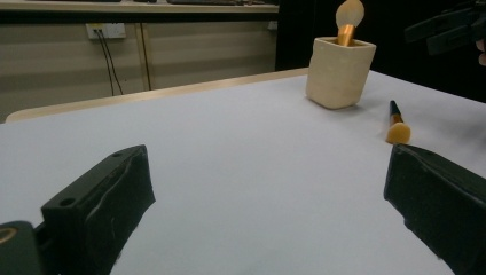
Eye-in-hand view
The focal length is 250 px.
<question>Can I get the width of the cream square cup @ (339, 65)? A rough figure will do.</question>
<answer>4 inches.</answer>
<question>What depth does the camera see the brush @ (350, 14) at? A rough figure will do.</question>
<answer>16 inches.</answer>
